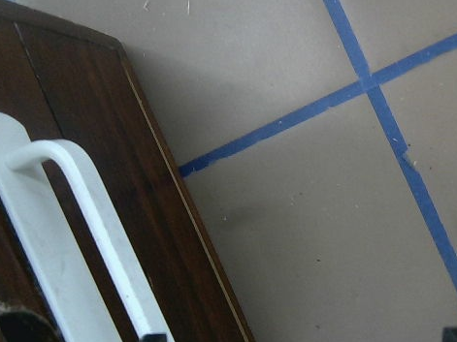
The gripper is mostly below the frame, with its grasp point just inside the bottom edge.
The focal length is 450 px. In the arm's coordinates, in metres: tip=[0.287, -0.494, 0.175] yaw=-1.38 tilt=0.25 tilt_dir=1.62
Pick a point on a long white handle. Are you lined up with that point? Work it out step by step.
Long white handle: pixel (13, 158)
Spot straight below the gripper: (345, 240)
Offset right in the image ≈ -0.130 m
Offset up in the image ≈ 0.067 m
Image right, in the arm's axes = (cos(yaw), sin(yaw)) = (cos(-1.38), sin(-1.38)) = (0.190, -0.982)
Image up, in the arm's axes = (-sin(yaw), cos(yaw)) = (0.982, 0.190)
Move = offset right × image right + offset up × image up = -0.130 × (0.190, -0.982) + 0.067 × (0.982, 0.190) = (0.041, 0.140) m
Target = tip + move = (0.287, -0.494) + (0.041, 0.140) = (0.328, -0.354) m
Length of the move = √(0.041² + 0.140²) = 0.146 m
Lined up (within 0.02 m)? 0.146 ≥ 0.02, so no
